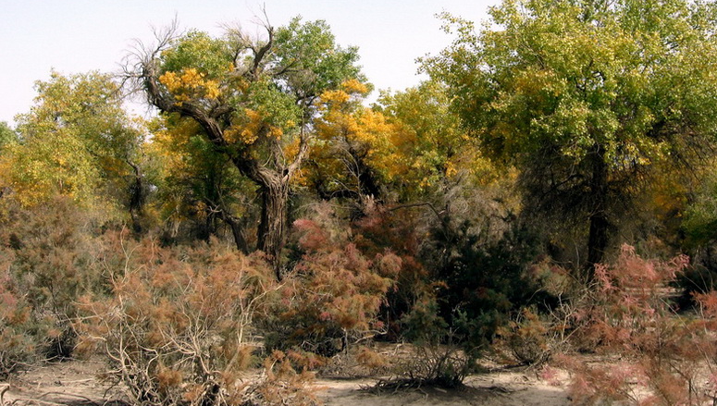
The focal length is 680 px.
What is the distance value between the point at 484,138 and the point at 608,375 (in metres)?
9.86

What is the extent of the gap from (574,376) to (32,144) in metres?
26.5

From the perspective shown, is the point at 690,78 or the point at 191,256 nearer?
the point at 690,78

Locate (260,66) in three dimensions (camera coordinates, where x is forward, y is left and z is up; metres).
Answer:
(22.72, 3.26, 4.55)

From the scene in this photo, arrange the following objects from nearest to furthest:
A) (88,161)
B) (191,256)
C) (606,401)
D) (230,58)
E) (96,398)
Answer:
(606,401), (96,398), (191,256), (230,58), (88,161)

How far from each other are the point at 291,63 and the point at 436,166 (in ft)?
22.7

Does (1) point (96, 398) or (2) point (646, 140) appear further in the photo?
(2) point (646, 140)

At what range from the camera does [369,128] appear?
26256 mm

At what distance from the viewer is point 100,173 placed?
32624mm

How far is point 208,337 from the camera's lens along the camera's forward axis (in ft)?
28.5

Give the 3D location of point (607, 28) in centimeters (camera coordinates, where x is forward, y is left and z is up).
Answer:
(1327, -490, 345)

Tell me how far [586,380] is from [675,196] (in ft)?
59.4

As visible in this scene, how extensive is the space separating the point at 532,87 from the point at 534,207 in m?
3.47

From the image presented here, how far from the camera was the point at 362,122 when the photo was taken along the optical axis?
26514 mm

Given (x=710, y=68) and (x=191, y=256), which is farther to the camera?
(x=191, y=256)

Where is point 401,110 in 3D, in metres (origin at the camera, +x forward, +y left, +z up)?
(27.94, -1.79, 3.81)

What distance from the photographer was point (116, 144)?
33018 millimetres

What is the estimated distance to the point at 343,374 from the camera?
11761 millimetres

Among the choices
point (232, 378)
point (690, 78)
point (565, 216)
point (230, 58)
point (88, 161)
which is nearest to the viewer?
point (232, 378)

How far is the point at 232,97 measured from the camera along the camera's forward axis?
23.0m

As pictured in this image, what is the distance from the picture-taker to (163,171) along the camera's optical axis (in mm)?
34718

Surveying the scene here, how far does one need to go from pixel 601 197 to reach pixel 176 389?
1039cm

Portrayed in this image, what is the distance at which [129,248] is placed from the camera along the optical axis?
14680mm
